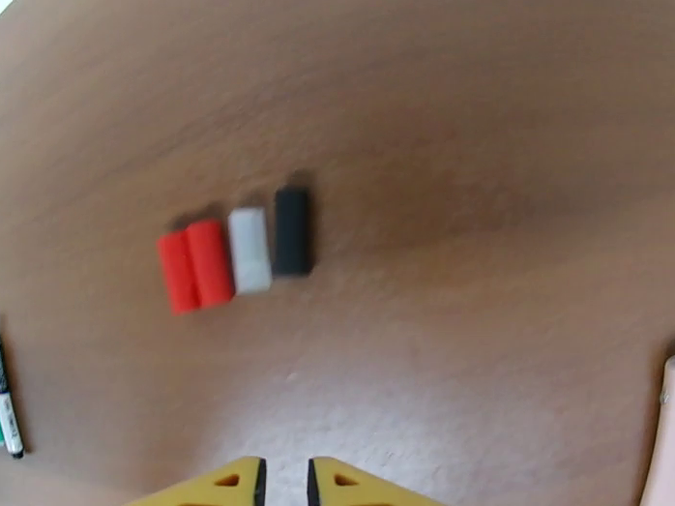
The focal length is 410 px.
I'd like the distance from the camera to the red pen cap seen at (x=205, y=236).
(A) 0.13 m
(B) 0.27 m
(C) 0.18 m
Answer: C
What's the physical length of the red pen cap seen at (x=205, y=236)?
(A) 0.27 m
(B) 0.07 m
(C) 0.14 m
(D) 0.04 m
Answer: D
